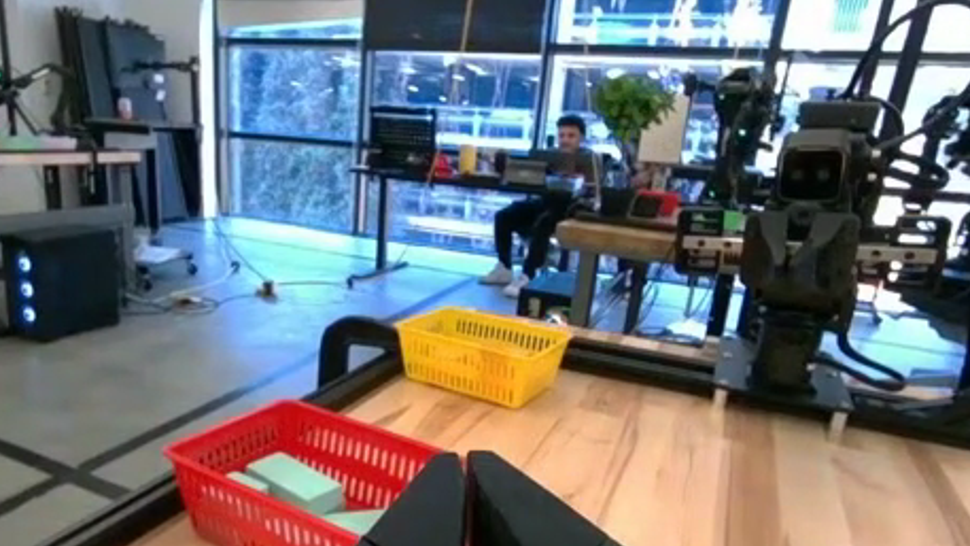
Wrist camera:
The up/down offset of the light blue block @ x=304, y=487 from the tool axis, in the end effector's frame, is 162 mm down.
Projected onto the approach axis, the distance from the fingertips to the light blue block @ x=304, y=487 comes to 278 mm.
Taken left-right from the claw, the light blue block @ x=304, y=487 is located 70 mm to the left.
